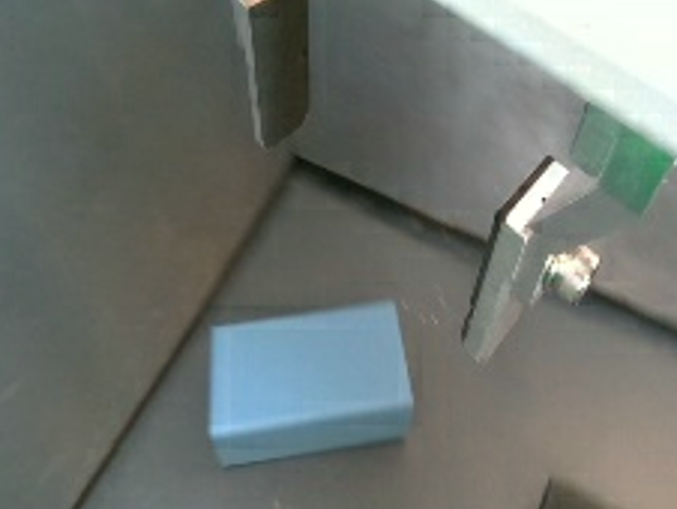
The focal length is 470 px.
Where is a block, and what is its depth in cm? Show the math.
Pixel: (322, 381)
Opposite edges: (210, 398), (406, 367)
Size in the image = √((406 − 210)² + (398 − 367)²) = 198 px
True size ≈ 9.9 cm
Depth = focal length × true size ÷ size in the image = 470 × 9.9 ÷ 198 = 23.5 cm
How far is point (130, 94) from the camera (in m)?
0.265
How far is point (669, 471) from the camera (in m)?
0.251
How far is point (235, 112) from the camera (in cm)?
31.3
